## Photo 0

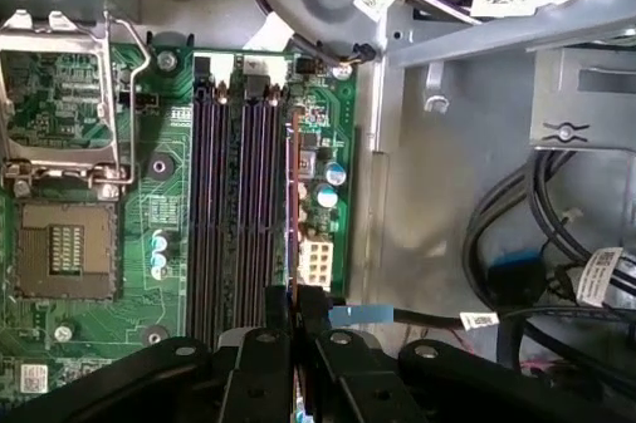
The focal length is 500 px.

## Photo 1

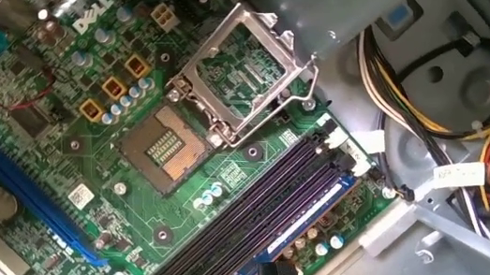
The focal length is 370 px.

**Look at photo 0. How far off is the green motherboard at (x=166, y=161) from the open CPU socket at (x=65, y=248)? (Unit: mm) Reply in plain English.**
The distance is about 56 mm.

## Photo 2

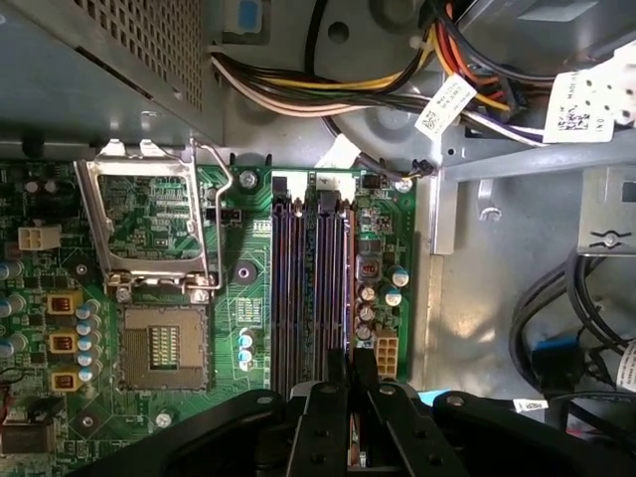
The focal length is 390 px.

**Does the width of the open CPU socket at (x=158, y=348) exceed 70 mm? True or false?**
False

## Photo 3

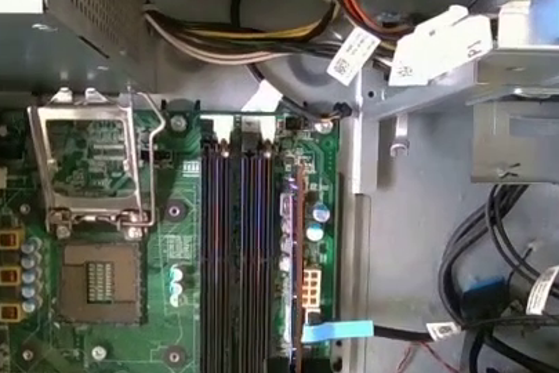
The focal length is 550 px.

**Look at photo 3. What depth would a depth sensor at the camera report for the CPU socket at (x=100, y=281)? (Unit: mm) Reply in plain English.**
Close to 275 mm.

